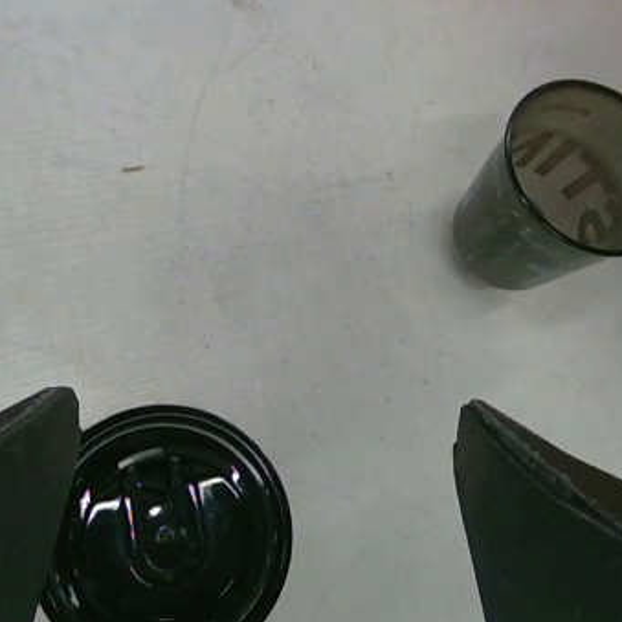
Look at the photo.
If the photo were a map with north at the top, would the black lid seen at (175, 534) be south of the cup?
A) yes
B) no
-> A)
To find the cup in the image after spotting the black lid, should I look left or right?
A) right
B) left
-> A)
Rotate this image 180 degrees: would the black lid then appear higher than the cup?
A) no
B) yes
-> B)
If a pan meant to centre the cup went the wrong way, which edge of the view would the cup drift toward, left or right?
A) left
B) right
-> B)
